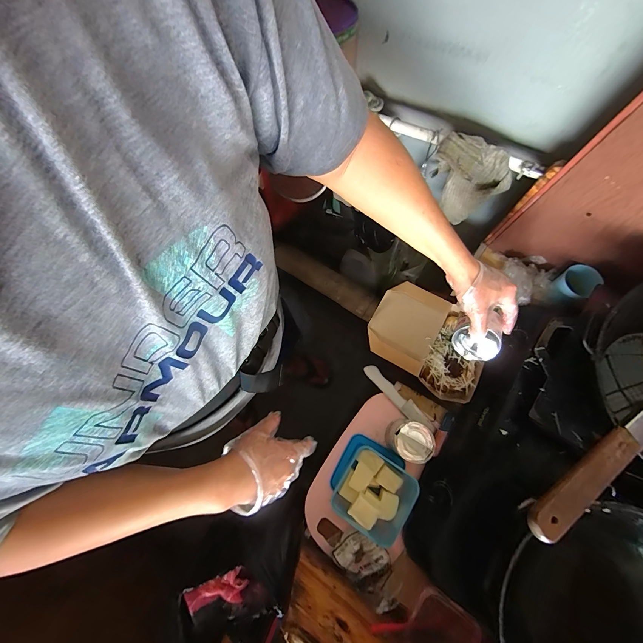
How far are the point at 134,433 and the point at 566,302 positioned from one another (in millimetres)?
797

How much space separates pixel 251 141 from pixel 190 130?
64mm

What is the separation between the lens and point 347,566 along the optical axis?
0.58 metres

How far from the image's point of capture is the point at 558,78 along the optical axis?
1.659 feet

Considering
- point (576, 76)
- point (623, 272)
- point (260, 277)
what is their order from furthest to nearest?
1. point (623, 272)
2. point (576, 76)
3. point (260, 277)

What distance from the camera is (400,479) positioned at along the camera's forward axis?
593 millimetres

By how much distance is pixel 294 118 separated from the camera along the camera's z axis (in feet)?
0.87

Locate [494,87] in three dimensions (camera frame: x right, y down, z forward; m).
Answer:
(0.327, -0.441, 0.571)

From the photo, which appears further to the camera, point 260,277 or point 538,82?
point 538,82

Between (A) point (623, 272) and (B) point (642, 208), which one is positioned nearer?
(B) point (642, 208)

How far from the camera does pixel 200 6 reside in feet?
0.52

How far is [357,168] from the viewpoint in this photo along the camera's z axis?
1.224 ft

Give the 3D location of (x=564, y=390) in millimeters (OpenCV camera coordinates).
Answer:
(435, 123, 542)

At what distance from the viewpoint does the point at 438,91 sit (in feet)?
2.11

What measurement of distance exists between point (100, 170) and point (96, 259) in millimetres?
47

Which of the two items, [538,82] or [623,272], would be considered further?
[623,272]

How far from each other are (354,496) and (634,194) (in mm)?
706

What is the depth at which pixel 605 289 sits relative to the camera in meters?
0.60

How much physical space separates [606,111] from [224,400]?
0.79 metres

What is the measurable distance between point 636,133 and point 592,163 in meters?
0.07

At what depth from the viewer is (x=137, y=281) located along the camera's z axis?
187mm

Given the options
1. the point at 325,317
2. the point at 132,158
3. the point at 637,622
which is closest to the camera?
the point at 132,158

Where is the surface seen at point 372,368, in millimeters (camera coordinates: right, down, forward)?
(114, 105, 680)
